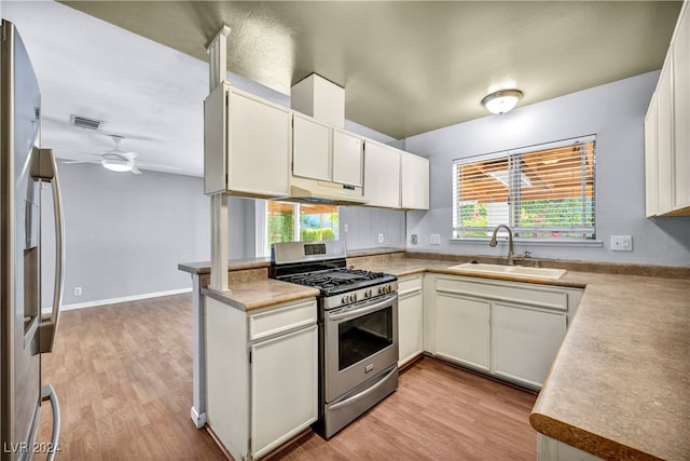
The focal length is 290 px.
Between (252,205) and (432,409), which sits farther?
(252,205)

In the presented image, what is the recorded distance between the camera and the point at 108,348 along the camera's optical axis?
3.14 meters

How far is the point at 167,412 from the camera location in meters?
2.03

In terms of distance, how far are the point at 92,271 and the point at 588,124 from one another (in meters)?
6.77

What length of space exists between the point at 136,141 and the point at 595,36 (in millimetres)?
4678

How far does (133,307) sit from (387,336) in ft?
14.9

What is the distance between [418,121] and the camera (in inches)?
124

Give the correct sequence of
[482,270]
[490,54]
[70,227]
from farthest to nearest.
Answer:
[70,227], [482,270], [490,54]

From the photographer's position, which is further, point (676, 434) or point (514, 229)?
point (514, 229)

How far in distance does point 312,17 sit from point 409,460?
8.09 ft

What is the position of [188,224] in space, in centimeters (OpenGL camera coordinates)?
(-312, 13, -583)

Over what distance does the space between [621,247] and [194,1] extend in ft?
10.8

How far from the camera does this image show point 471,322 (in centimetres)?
244

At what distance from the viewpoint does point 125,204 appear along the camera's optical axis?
507 centimetres

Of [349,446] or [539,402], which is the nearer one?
[539,402]

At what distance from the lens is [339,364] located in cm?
183

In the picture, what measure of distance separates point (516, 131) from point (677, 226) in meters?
1.38

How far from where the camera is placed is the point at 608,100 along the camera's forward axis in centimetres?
234

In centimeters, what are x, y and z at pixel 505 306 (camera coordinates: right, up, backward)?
(123, -58, -225)

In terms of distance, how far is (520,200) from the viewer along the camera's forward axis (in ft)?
9.26

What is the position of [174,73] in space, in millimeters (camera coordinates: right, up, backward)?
(-1302, 1191, -2234)

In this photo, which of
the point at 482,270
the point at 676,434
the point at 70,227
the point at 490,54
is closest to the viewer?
the point at 676,434

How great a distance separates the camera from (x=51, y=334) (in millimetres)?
941
